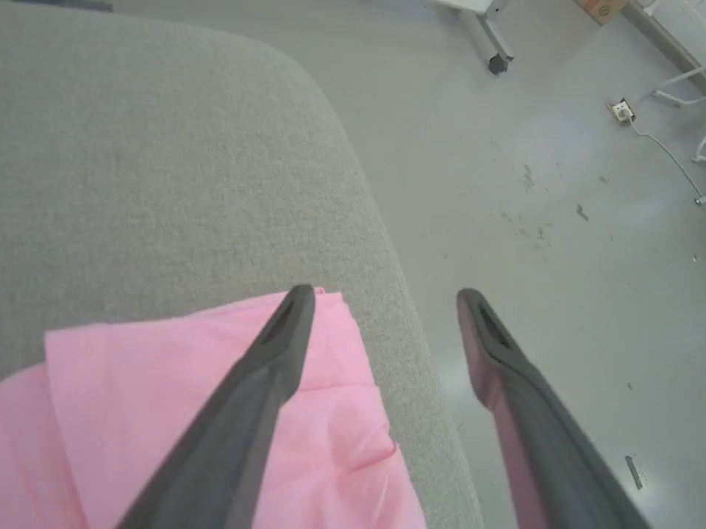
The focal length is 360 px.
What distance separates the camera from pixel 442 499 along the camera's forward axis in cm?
20.0

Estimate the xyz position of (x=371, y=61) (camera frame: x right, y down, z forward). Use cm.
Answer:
(5.1, -54.1, 96.0)

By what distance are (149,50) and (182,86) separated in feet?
0.129

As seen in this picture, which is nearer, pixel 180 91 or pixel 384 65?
pixel 180 91

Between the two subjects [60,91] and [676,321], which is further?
[676,321]

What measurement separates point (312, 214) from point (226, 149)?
7.3cm

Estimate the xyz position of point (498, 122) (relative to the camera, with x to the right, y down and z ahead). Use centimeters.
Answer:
(43.2, -41.9, 104.7)

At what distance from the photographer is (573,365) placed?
0.778m

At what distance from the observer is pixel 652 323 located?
939 mm

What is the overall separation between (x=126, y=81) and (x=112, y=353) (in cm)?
19.3

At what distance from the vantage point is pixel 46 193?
192 mm

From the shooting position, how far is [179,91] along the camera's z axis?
0.259 metres

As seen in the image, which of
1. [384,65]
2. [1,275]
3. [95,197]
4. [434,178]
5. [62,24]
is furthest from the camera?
[384,65]

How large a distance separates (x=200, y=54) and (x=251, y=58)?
0.136 feet

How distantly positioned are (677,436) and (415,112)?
3.344 ft

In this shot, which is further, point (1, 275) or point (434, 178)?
point (434, 178)

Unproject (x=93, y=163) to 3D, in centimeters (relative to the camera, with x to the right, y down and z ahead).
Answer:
(-14.6, -5.7, 20.9)

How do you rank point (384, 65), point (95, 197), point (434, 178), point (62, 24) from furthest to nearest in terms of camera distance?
point (384, 65) > point (434, 178) > point (62, 24) > point (95, 197)

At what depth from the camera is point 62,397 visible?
0.435 ft

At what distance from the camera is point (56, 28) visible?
0.791ft

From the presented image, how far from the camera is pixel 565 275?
893mm

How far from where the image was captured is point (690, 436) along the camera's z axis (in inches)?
32.27

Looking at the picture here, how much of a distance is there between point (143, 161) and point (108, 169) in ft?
0.063
